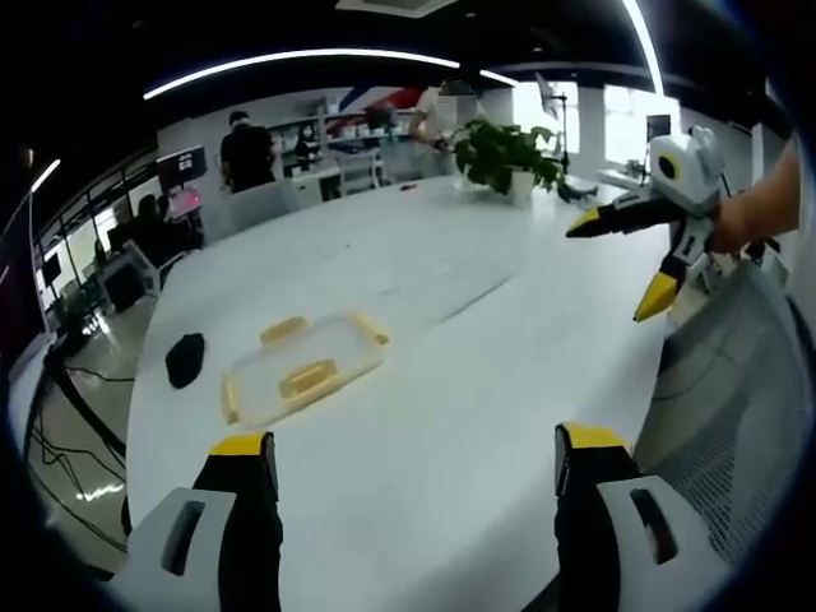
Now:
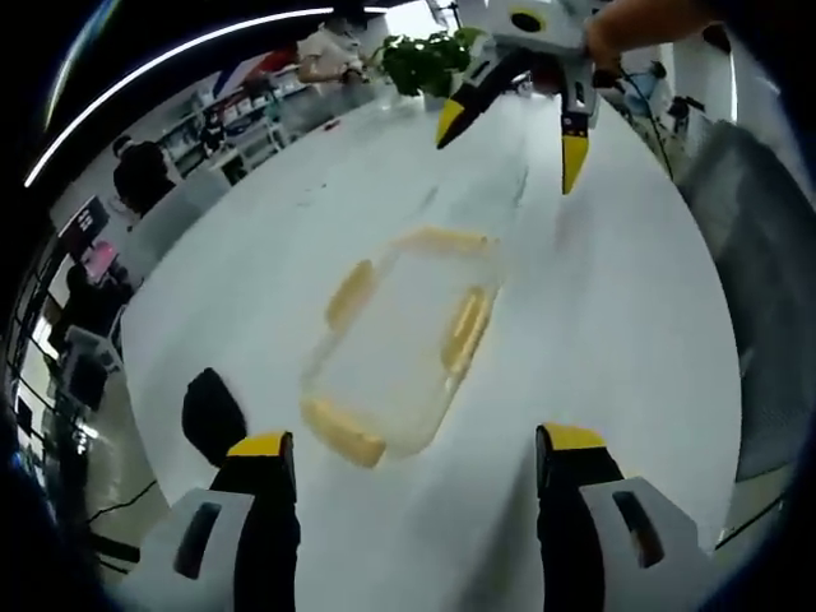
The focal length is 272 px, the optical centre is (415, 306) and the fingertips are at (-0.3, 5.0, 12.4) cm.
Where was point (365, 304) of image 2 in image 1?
[292, 342]
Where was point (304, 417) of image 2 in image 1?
[220, 386]
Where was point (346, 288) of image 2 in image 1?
[281, 327]
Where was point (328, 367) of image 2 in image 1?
[250, 368]
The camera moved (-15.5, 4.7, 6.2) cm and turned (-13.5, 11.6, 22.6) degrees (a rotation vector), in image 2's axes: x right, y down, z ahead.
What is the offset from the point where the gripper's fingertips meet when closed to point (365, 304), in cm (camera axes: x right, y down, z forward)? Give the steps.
Same point in image 1: (292, 342)
Lens distortion: too large to triangulate
Estimated depth ≈ 22.9 cm
Right of the camera = (x - centre x) * depth / focal length = (365 - 415) * 22.9 / 272 = -4.2 cm
Down from the camera = (y - centre y) * depth / focal length = (304 - 306) * 22.9 / 272 = -0.2 cm
From the fingertips = (right, down, depth) - fingertips = (-4.2, -0.2, 22.9) - (-0.3, 5.0, 12.4) = (-3.9, -5.2, 10.5) cm
Between the fingers? no
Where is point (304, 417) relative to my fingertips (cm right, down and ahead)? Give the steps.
Same point in image 1: (220, 386)
Lens distortion: too large to triangulate
Estimated depth ≈ 17.5 cm
Right of the camera ≈ -8.1 cm
Down from the camera ≈ 8.1 cm
From the fingertips = (right, down, depth) - fingertips = (-8.1, 8.1, 17.5) - (-0.3, 5.0, 12.4) = (-7.8, 3.1, 5.1) cm
Between the fingers? no
